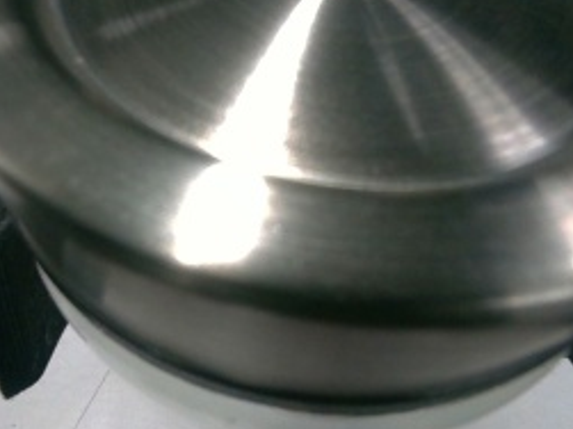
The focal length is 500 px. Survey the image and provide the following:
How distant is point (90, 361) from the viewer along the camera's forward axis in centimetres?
19.3

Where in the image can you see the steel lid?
[325,160]

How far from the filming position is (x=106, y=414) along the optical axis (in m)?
0.184

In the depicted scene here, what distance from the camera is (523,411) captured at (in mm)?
198

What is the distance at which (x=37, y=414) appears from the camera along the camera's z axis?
182 millimetres
